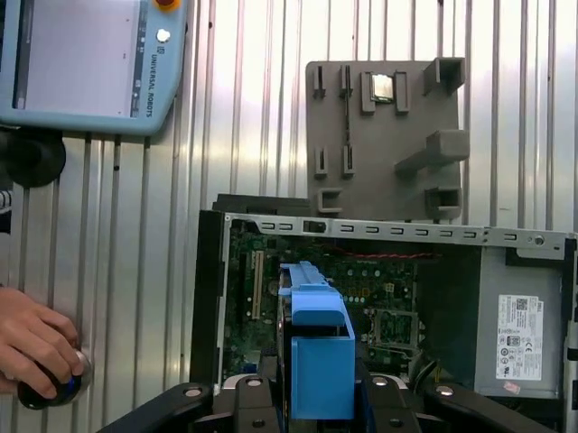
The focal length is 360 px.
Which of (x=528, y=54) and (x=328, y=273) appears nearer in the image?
(x=328, y=273)

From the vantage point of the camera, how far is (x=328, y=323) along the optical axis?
120 millimetres

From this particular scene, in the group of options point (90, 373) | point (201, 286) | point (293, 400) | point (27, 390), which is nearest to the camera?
point (293, 400)

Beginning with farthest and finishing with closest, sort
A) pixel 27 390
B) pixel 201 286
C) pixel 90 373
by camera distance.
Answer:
pixel 90 373, pixel 27 390, pixel 201 286

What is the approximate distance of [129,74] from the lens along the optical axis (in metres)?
0.456

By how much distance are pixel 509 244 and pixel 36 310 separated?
1.759 ft

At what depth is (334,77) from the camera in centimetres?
48.4

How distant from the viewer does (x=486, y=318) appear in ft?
1.078

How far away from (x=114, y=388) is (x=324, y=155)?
41.8 cm

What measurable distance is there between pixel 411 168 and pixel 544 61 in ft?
0.890

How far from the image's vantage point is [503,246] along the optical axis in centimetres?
32.9

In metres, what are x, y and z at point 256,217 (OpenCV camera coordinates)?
(-0.026, -0.002, 0.310)

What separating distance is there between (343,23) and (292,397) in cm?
51.4

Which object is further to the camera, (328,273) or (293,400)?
(328,273)

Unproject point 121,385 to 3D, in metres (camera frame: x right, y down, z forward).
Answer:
(-0.222, 0.221, 0.476)

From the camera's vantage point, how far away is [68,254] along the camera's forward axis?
18.89 inches

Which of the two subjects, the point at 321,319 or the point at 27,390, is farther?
the point at 27,390

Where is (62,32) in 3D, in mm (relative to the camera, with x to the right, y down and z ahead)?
(-292, -246, 461)

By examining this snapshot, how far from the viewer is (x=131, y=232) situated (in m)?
0.483

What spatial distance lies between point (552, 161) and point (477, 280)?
29.0 cm

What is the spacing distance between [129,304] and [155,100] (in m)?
0.270

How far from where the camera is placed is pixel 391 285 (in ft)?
1.494

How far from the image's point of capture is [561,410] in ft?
1.065
